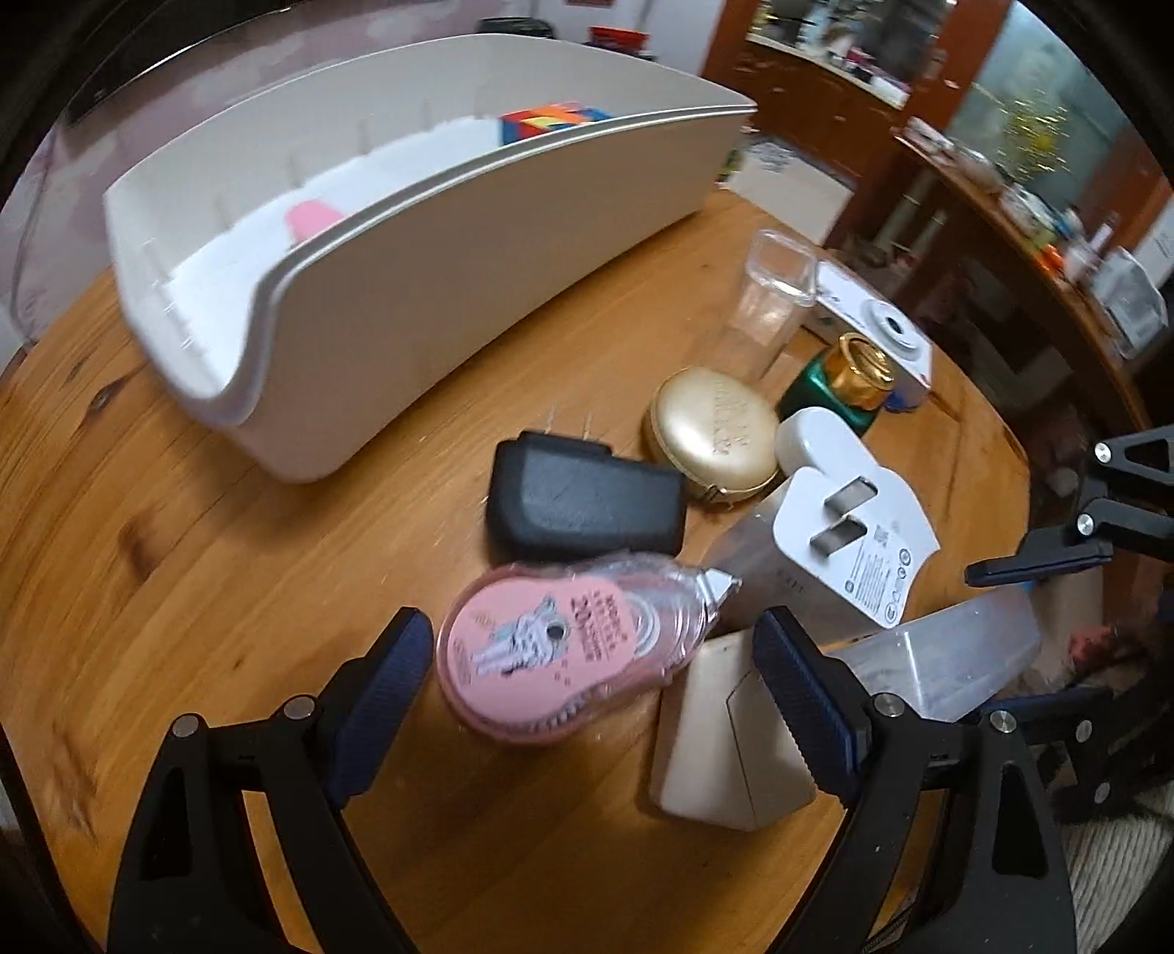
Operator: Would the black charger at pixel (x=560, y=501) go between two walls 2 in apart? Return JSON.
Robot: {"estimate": true}
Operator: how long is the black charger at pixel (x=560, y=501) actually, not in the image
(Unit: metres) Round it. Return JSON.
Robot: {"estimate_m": 0.06}
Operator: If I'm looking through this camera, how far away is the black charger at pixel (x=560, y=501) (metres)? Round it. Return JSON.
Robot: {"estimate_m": 0.12}
